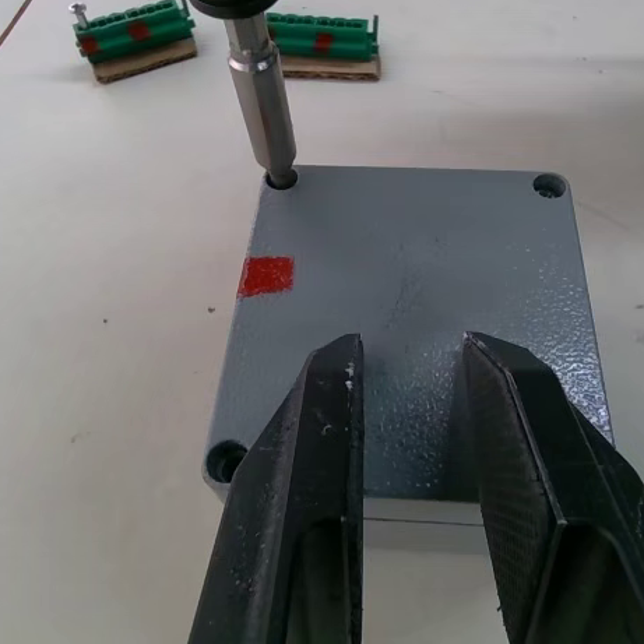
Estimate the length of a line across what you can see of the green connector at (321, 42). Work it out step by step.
True size ~ 1.6 cm
Opposite edges: (321, 56), (323, 17)
Apparent size = sqrt((323 - 321)**2 + (56 - 17)**2) = 39 px
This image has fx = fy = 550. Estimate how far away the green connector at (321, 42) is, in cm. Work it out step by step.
Depth = focal length * true size / apparent size = 550 * 1.6 / 39 = 22.6 cm
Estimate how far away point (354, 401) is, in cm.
7.5
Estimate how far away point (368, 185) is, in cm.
12.8
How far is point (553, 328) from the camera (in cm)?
10.7
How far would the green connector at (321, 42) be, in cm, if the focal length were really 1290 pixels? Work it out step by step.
Depth = focal length * true size / apparent size = 1290 * 1.6 / 39 = 52.9 cm
